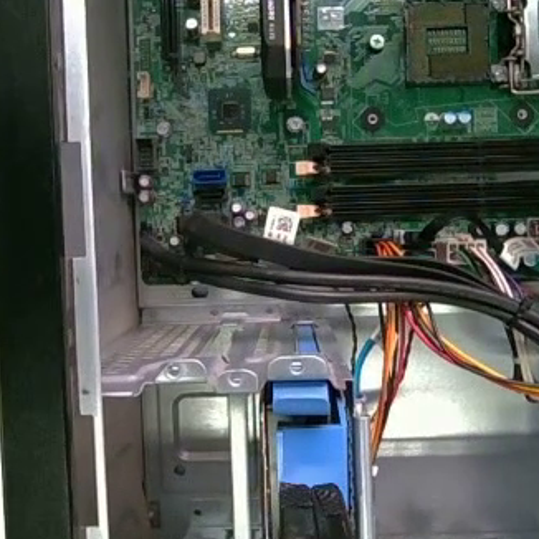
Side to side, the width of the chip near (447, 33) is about 4.1 cm.
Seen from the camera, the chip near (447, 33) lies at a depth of 32.4 cm.
